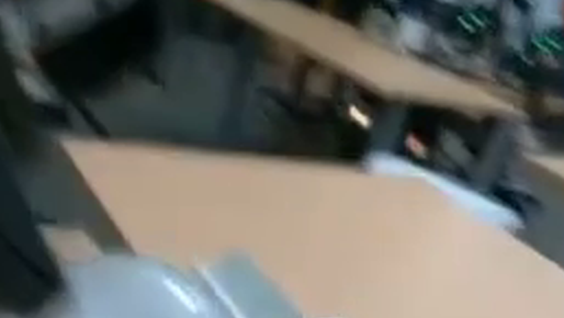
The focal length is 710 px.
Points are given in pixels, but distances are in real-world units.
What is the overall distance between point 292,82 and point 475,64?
96.1 cm

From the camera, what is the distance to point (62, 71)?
0.210m

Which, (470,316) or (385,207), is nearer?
(470,316)

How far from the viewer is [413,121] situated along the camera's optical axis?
3294 mm

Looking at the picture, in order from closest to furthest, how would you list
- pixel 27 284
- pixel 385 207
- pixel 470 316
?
pixel 27 284 → pixel 470 316 → pixel 385 207

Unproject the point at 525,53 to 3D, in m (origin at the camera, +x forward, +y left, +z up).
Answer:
(3.990, -1.311, 0.558)

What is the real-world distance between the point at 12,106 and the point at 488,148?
10.995 ft

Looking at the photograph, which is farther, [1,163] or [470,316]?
[470,316]

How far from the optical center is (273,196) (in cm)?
117.1

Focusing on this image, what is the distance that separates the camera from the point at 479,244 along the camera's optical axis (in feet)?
4.137

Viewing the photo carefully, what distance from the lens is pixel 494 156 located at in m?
3.355

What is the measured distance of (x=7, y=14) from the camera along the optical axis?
0.639 feet

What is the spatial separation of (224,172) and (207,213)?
0.664 ft

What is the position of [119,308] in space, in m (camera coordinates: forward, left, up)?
(0.130, 0.030, -0.028)

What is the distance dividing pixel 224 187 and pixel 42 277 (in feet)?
3.292

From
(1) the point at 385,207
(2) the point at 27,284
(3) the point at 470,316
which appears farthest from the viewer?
(1) the point at 385,207

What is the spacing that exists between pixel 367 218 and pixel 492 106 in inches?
76.36

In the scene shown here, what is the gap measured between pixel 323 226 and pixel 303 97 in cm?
290.7

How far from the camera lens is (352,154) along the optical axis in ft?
12.065

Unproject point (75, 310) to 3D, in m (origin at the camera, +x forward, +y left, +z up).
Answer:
(0.131, 0.039, -0.028)

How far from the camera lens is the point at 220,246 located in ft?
3.014

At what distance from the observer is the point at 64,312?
0.434 feet
